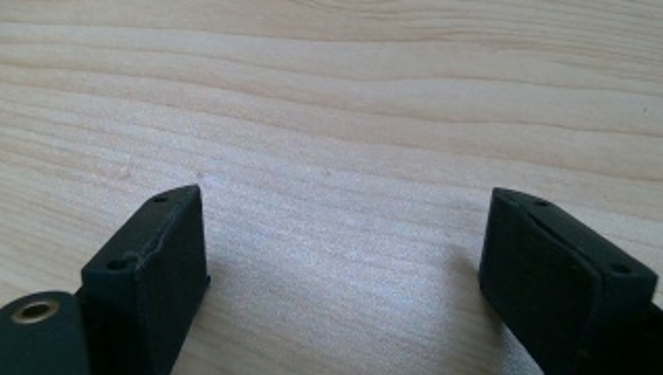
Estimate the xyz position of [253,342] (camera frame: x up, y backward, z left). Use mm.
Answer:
(-34, -96, 17)

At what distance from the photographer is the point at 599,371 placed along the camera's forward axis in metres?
0.068

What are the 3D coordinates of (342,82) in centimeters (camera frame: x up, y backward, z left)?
(3.1, -13.6, -0.3)

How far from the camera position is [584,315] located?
66 millimetres

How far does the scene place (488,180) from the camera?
121 mm

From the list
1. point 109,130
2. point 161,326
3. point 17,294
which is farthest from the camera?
point 109,130

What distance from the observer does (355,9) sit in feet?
0.502

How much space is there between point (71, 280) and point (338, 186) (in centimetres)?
6.8

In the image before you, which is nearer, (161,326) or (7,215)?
(161,326)

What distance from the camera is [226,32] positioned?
0.475 feet

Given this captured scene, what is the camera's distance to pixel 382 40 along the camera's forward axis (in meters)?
0.146

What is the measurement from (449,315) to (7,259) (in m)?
0.104

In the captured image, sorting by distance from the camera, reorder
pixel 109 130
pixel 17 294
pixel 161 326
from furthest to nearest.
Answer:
pixel 109 130, pixel 17 294, pixel 161 326

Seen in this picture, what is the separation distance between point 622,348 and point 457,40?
0.107 metres

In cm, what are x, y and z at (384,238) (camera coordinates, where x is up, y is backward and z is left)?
(-1.3, -11.1, -1.3)

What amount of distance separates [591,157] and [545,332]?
2.82 inches

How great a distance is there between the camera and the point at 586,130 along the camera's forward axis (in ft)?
0.433

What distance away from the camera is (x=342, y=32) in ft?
0.483

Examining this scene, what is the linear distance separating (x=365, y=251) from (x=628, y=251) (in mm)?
65

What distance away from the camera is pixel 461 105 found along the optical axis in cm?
13.4

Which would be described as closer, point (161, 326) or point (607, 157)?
point (161, 326)

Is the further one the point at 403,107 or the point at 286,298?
the point at 403,107

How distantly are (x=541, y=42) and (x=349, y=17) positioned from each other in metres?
0.062
